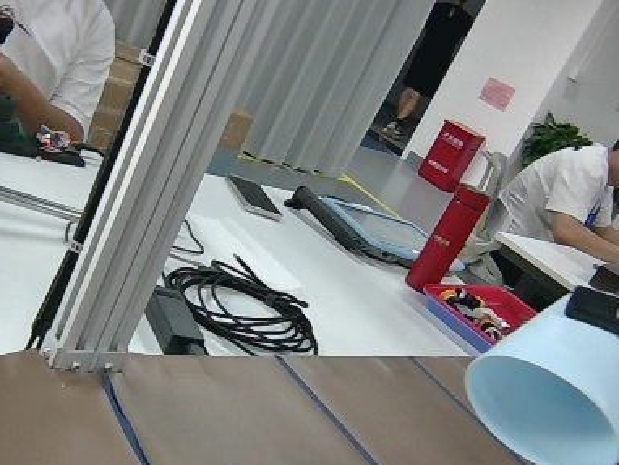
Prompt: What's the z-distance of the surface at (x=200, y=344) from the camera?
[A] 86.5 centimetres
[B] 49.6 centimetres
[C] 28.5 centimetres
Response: [A] 86.5 centimetres

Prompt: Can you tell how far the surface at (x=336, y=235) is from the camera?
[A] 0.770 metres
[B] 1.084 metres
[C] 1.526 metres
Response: [C] 1.526 metres

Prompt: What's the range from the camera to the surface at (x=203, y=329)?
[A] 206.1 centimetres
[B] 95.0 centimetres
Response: [B] 95.0 centimetres

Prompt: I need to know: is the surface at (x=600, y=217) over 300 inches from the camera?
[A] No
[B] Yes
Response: [A] No

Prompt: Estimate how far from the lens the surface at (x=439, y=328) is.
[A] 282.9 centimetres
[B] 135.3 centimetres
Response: [B] 135.3 centimetres

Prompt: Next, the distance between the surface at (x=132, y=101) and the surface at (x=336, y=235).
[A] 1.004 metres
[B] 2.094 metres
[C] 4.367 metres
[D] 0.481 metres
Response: [A] 1.004 metres

